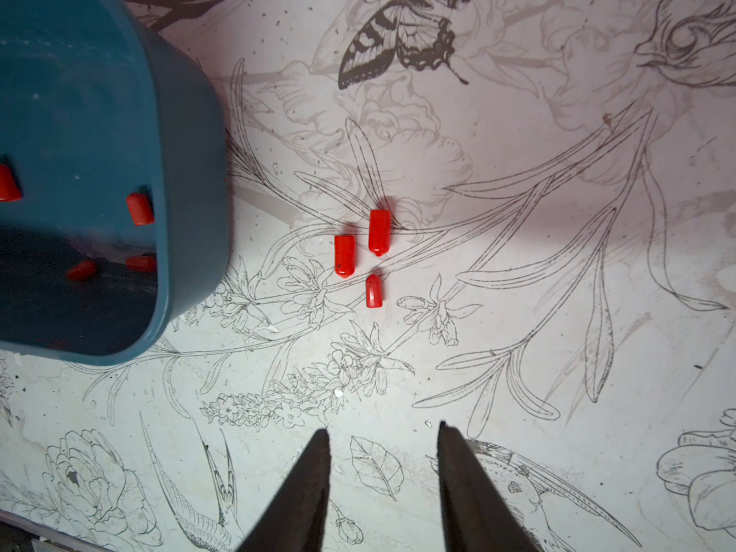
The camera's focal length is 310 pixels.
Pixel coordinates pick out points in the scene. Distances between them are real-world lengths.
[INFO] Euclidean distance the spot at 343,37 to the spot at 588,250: 15.9 cm.
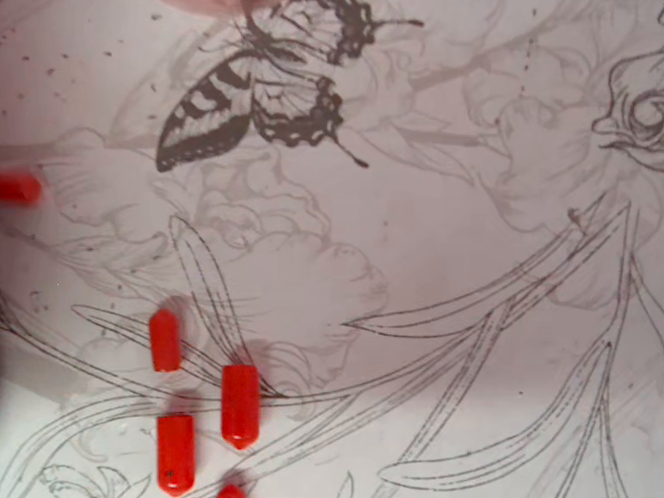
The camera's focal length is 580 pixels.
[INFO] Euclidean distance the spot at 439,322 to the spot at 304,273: 4.5 cm.
